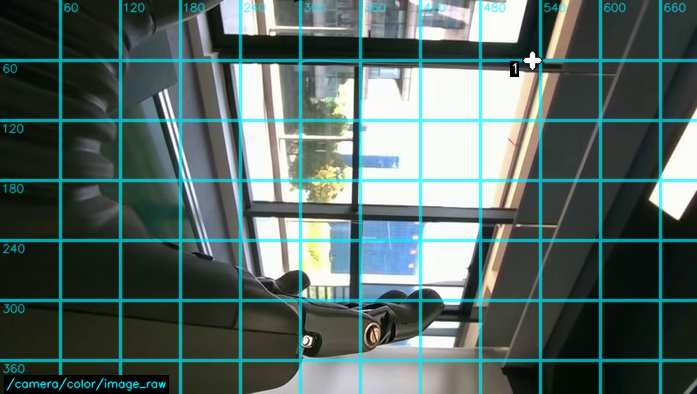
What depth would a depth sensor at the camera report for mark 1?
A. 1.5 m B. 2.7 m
B
